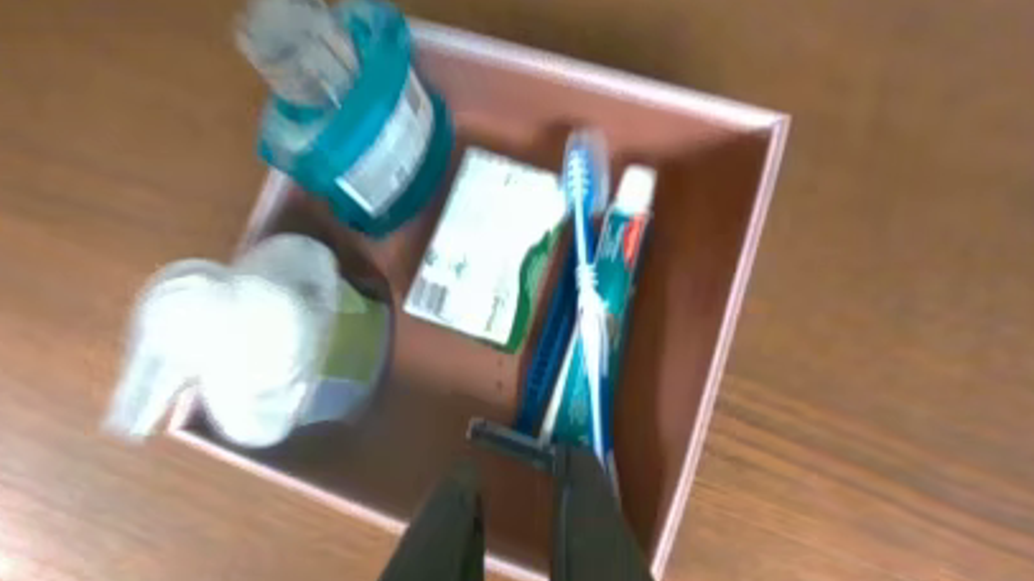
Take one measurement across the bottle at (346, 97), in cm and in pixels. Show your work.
True span ≈ 7.0 cm
Edges: (259, 139), (414, 66)
Span in the image = sqrt((414 - 259)^2 + (139 - 66)^2) = 171 px
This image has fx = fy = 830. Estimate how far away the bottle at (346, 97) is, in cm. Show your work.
Depth = focal length * true span / span in the image = 830 * 7.0 / 171 = 34.0 cm
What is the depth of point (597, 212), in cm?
38.7
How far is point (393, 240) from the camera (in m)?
0.43
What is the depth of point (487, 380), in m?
0.40
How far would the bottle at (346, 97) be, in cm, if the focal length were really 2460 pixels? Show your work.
Depth = focal length * true span / span in the image = 2460 * 7.0 / 171 = 100.7 cm
